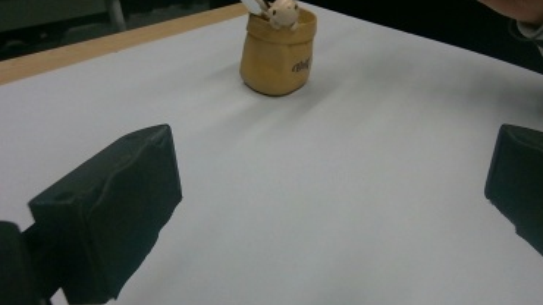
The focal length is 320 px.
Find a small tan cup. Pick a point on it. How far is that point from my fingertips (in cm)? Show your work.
Where the fingertips would meet: pixel (338, 153), depth ≈ 11.2 cm
Small tan cup: pixel (276, 60), depth ≈ 32.9 cm
Forward = object depth - fingertip depth = 32.9 - 11.2 = 21.7 cm
Right of the fingertips ≈ -4.4 cm
Down from the fingertips ≈ -9.2 cm
Total distance = sqrt(forward^2 + right^2 + down^2) = sqrt(21.7^2 + (-4.4)^2 + (-9.2)^2) = 24.0 cm
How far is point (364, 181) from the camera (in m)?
0.27
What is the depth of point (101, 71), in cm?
35.3
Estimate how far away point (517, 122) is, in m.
0.38
